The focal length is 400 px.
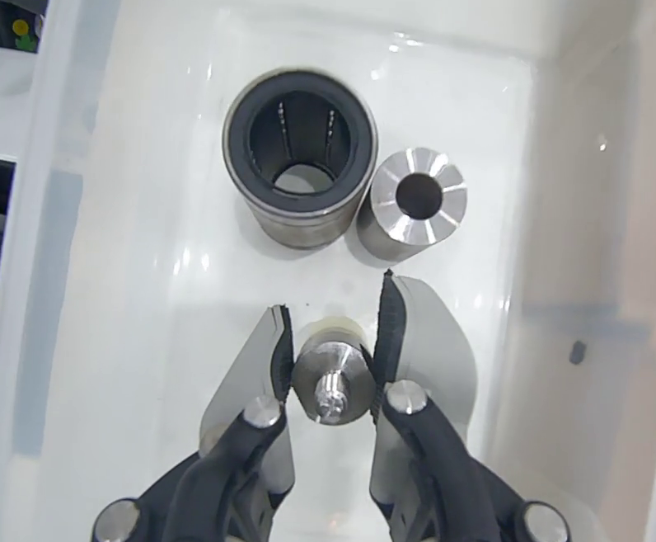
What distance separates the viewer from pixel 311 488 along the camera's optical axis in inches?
7.59

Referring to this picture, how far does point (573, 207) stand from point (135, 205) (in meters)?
0.20

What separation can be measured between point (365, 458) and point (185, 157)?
17.7 cm

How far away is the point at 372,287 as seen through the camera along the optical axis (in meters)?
0.20

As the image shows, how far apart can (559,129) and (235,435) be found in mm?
204

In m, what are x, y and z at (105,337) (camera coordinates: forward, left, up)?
(0.192, 0.109, -0.032)

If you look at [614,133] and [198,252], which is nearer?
[614,133]

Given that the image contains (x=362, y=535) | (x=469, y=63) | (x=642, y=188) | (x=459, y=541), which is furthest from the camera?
(x=469, y=63)

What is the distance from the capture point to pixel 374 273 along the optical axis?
203 mm

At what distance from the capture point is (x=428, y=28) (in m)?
0.21

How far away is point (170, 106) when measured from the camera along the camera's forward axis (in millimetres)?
204

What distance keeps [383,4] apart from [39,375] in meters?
0.21

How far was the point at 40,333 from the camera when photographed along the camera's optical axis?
0.361ft

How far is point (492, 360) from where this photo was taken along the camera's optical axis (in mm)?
201

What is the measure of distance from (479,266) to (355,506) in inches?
5.55

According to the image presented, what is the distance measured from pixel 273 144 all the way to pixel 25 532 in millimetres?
154

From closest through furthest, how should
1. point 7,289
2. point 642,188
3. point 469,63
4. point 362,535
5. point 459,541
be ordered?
point 459,541, point 7,289, point 642,188, point 362,535, point 469,63

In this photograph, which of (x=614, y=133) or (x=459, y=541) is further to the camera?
(x=614, y=133)

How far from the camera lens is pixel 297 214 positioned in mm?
135

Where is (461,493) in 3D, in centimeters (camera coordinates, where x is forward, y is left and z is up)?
(6.5, -2.3, -4.0)

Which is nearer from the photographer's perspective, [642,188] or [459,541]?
[459,541]

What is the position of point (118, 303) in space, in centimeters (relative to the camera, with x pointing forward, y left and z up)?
(19.5, 10.3, -1.6)

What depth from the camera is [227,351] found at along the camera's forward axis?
198 mm
